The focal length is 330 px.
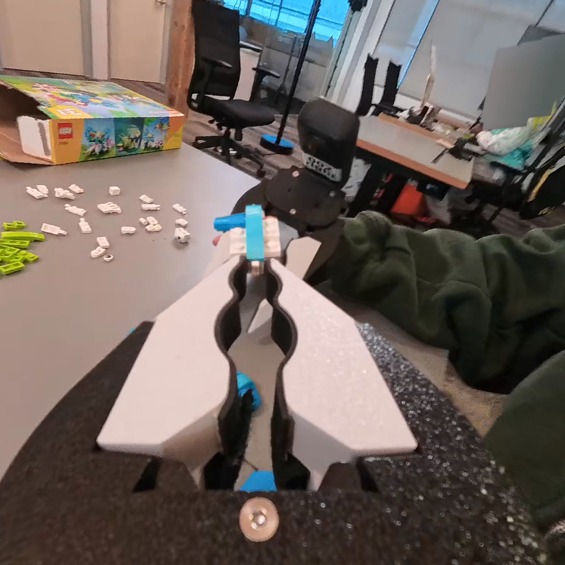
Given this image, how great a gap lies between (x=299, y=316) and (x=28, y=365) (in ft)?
0.687

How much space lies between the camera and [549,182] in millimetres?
2838

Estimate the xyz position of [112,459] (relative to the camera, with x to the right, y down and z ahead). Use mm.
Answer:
(-32, 34, 58)

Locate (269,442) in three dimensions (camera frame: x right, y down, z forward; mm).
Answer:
(-10, 111, 217)

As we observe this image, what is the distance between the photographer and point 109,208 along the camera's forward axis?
378 mm

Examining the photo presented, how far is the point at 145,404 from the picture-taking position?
0.223ft

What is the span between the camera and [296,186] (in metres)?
0.313

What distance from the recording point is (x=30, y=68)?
10.554 feet

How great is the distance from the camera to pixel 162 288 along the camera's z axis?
0.305 metres

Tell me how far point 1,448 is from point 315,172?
0.311 m

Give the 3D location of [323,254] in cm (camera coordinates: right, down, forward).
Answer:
(3.5, -2.3, 29.5)

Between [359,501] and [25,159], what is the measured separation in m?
0.528

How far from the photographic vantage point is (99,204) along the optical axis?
388mm

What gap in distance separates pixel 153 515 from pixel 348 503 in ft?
0.100

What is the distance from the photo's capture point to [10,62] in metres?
3.054

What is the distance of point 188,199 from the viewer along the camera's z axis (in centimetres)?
47.2
